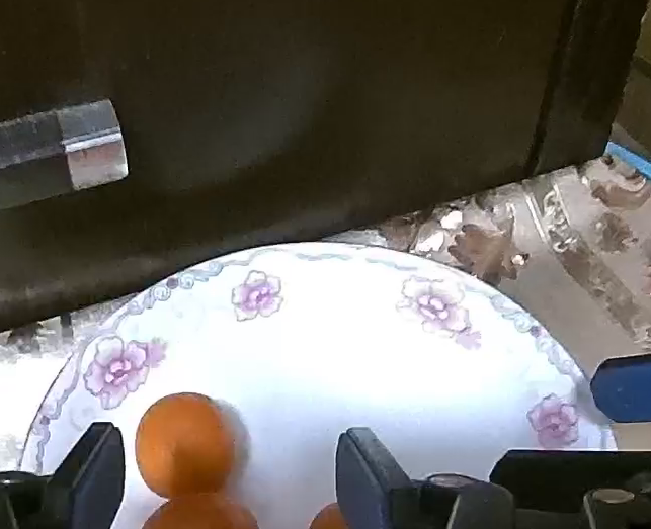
Seen from the camera, which is farther off, the point at [306, 160] or the point at [266, 513]? Format: JSON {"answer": "point at [306, 160]"}
How far is the point at [88, 115] from me, looking through this camera? Report lengths in cm. Format: JSON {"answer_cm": 21}
What distance separates the point at [266, 461] from the camera? Report lengths in cm. Format: JSON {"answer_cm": 24}
Need depth of the point at [495, 106] from the camera. Report lengths in cm. Format: JSON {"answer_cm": 30}
please estimate depth for the point at [243, 518]
Report lengths in cm. Format: JSON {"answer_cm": 20}
Is the point at [200, 17] less than 42 centimeters out from the lens? Format: JSON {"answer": true}
How far is the point at [495, 106] from the point at [266, 461]? Report lengths in cm. Format: JSON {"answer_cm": 17}
